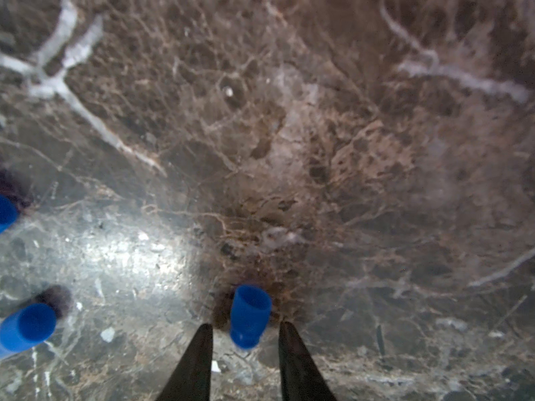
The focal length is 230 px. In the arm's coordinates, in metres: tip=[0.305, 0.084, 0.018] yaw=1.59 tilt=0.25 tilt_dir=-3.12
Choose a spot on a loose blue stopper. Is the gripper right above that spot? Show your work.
Loose blue stopper: at (250, 314)
Going straight down, the gripper lands at: (244, 334)
Error right in the image ≈ 0.002 m
Error up in the image ≈ 0.015 m
Image right, in the arm's axes = (cos(yaw), sin(yaw)) = (cos(1.59), sin(1.59)) = (-0.019, 1.000)
Image up, in the arm's axes = (-sin(yaw), cos(yaw)) = (-1.000, -0.019)
Move = error right * image right + error up * image up = 0.002 * (-0.019, 1.000) + 0.015 * (-1.000, -0.019) = (-0.015, 0.002) m
New position = tip + move = (0.305, 0.084) + (-0.015, 0.002) = (0.290, 0.086) m
Length of the move = sqrt((-0.015)^2 + 0.002^2) = 0.015 m
Lined up (within 0.02 m)? 0.015 < 0.02, so yes
